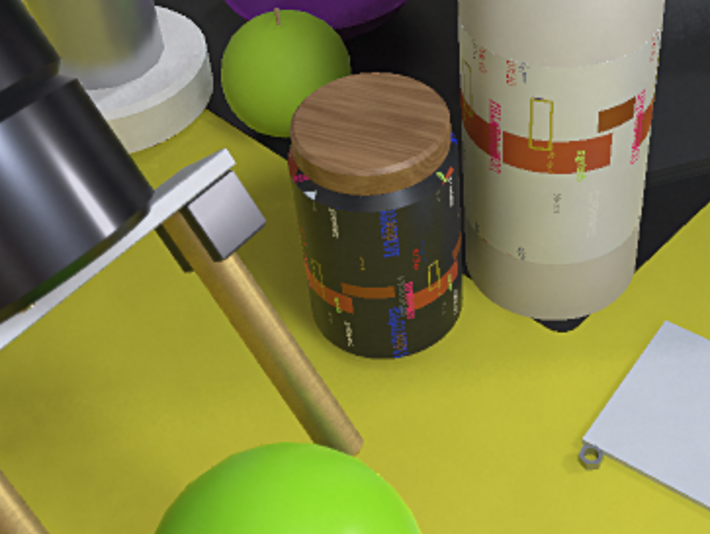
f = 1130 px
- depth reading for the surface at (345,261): 0.503 meters
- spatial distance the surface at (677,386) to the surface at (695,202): 0.128 meters
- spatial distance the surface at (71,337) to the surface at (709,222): 0.338 meters
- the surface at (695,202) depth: 0.608 meters
